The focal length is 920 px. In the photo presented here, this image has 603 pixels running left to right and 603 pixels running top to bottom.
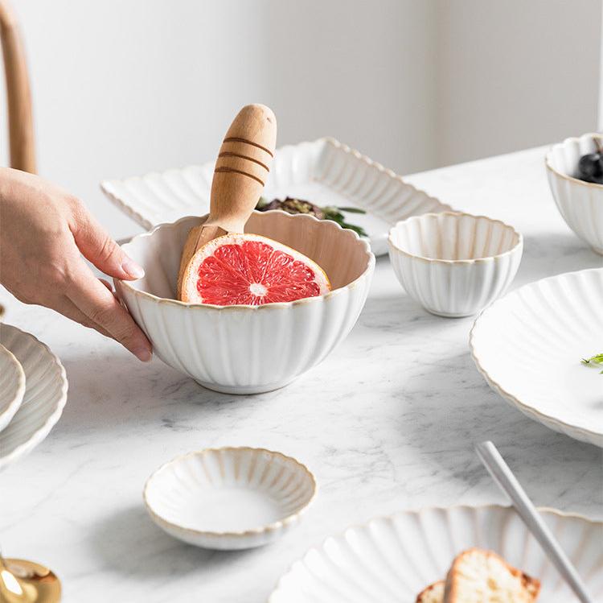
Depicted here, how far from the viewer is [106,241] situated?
0.80m

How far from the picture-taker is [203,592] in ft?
1.93

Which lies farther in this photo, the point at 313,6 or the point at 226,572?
the point at 313,6

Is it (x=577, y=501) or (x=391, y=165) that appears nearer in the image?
(x=577, y=501)

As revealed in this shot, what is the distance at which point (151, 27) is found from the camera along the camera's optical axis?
2.46 metres

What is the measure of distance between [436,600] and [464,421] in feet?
0.89

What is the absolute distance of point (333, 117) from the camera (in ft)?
9.20

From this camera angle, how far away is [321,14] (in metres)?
2.64

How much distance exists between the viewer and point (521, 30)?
97.9 inches

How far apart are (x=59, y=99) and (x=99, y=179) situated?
25 cm

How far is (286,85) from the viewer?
2.68 m

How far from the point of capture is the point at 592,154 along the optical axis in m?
1.12

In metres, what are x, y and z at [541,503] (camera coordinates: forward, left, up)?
(0.67, -0.17, -0.15)

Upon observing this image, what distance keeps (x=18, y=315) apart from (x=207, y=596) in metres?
0.51

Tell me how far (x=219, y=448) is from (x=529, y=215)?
71cm

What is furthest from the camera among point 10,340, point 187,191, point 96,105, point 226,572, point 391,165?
point 391,165

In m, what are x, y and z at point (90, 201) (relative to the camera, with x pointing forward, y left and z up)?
(2.59, 0.59, 0.28)

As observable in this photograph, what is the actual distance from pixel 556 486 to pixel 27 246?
47cm

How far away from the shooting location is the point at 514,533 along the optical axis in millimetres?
579

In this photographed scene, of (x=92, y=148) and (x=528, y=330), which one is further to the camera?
(x=92, y=148)

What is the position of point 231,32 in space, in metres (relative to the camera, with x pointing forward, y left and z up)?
(2.54, 0.19, 0.74)

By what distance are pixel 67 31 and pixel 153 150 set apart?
40 centimetres

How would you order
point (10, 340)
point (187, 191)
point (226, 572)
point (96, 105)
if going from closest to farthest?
point (226, 572)
point (10, 340)
point (187, 191)
point (96, 105)
